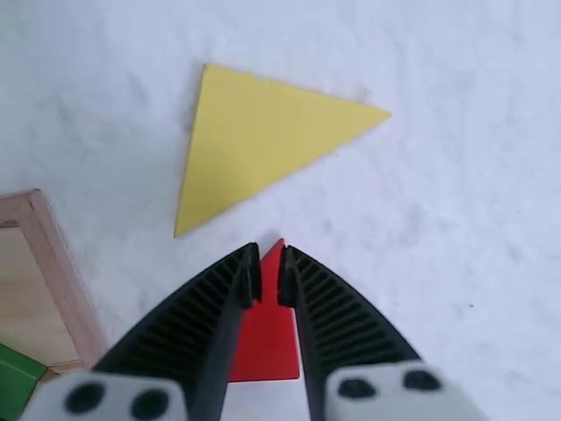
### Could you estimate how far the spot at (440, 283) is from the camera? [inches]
6.7 in.

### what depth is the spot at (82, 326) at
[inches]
7.4 in.

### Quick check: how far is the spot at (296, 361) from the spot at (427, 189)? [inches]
3.9 in.

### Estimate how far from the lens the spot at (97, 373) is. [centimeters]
8.1 cm.

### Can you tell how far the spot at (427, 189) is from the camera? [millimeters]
158 mm.

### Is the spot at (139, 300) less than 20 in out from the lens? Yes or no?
Yes.

